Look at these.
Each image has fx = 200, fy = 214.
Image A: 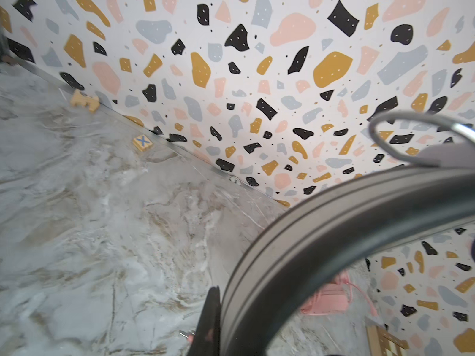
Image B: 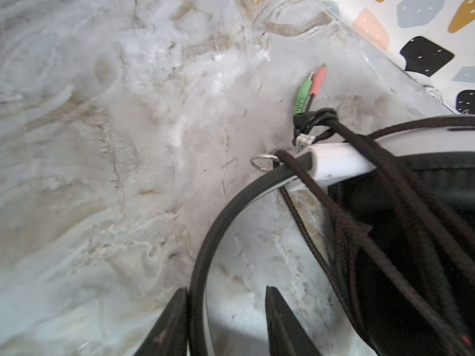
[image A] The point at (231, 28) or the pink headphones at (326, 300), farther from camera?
pink headphones at (326, 300)
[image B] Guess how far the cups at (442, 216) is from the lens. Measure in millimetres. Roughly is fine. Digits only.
82
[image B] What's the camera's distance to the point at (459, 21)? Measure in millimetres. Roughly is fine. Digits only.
228
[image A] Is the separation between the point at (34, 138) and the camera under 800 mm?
yes
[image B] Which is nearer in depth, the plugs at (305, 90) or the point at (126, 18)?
point at (126, 18)
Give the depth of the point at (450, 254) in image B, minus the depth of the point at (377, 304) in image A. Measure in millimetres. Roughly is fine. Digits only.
-581
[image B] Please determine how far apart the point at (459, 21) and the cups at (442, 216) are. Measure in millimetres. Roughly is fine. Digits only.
267
